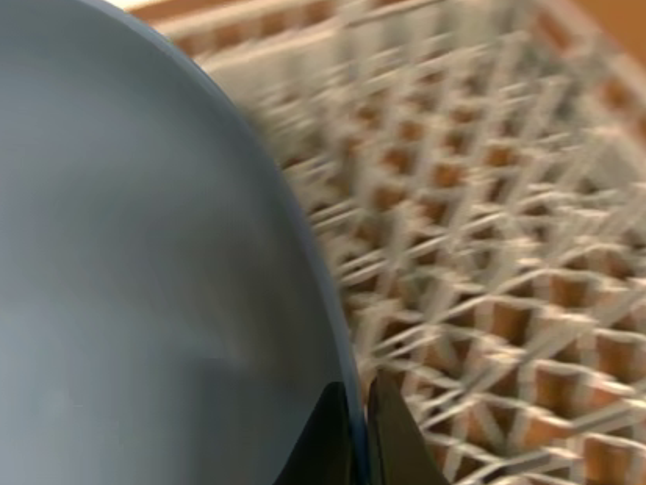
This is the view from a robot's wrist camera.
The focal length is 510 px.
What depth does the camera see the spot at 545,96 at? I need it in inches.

17 inches.

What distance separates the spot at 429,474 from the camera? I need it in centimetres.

6 centimetres.

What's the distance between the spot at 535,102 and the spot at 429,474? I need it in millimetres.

451 millimetres.

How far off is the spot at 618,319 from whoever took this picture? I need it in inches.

14 inches.

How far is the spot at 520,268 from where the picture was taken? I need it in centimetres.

38 centimetres.

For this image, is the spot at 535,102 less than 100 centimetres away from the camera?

Yep.

